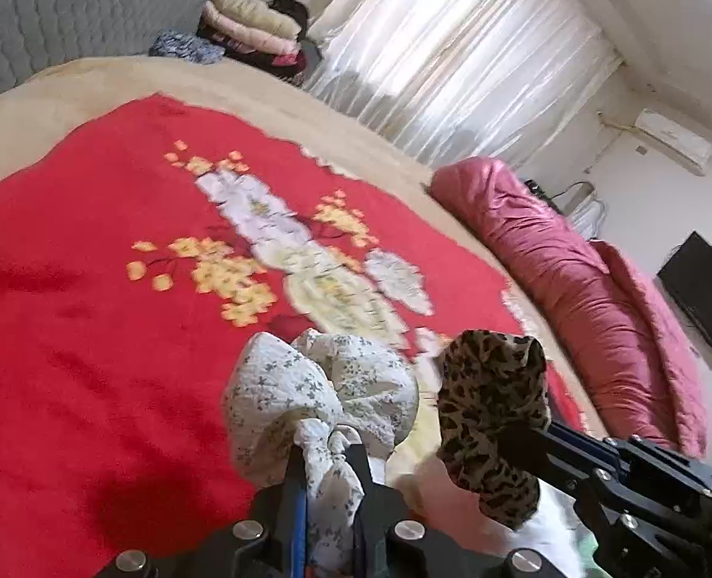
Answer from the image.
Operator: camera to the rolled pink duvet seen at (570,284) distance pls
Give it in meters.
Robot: 0.973
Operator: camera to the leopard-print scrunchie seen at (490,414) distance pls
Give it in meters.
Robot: 0.148
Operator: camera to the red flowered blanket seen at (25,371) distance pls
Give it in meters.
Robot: 0.130
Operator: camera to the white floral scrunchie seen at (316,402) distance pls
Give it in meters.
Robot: 0.109
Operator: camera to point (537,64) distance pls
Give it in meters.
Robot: 2.518
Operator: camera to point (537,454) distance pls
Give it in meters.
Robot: 0.130
